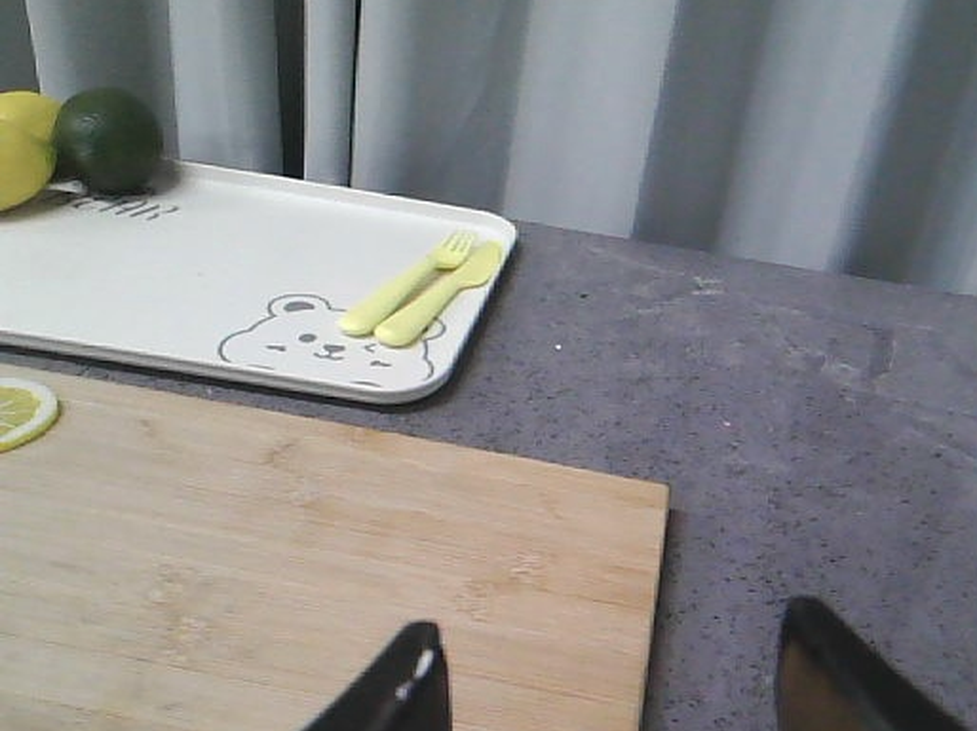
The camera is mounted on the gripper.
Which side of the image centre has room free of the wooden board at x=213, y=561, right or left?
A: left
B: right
B
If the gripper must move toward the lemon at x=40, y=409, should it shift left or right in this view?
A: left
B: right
A
